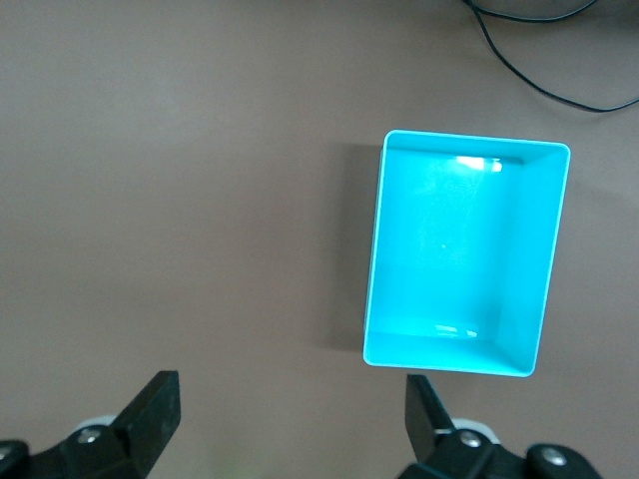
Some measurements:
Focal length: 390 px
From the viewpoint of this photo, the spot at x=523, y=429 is 65.6 cm away.
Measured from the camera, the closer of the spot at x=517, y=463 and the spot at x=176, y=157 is the spot at x=517, y=463.
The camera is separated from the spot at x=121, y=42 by 58.0 cm.
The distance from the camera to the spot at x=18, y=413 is 67.0 cm.
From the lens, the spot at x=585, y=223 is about 60.5 cm away.
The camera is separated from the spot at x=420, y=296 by 62.6 cm.
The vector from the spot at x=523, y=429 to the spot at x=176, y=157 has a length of 73.5 cm.
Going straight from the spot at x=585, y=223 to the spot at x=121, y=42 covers 77.1 cm.
